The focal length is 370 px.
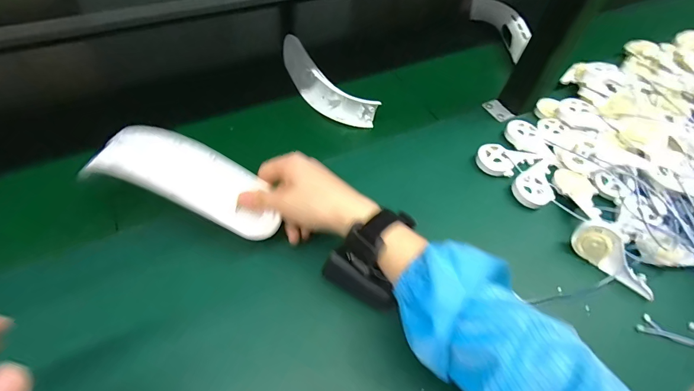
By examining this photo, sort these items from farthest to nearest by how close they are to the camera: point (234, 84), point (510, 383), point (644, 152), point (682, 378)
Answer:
point (234, 84), point (644, 152), point (682, 378), point (510, 383)

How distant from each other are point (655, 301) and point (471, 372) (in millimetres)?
277

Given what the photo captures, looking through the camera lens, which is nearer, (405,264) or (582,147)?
(405,264)

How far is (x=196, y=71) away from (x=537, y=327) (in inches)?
45.21

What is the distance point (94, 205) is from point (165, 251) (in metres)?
0.11

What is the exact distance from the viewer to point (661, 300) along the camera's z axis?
38.8cm

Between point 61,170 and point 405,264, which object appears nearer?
point 405,264

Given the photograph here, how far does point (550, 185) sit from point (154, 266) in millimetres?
463

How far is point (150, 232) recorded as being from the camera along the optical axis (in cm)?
38.2

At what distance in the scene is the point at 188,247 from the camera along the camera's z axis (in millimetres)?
370

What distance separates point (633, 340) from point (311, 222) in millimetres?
337

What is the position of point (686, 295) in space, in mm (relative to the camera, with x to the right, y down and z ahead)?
(364, 107, 392)

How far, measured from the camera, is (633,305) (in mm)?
381

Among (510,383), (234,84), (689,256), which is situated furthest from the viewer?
(234,84)

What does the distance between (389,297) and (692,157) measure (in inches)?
17.64

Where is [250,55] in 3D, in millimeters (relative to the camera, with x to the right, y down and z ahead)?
(-314, -452, 1185)

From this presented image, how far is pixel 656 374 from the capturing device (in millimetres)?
343

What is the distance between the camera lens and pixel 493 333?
24.5cm

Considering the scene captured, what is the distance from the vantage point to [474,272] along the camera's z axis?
10.36 inches

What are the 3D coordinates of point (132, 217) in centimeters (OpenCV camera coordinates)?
(-23.0, 2.4, 39.1)

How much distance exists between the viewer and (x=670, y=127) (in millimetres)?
457

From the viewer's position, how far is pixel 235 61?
1.18 meters

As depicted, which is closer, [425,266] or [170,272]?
[425,266]
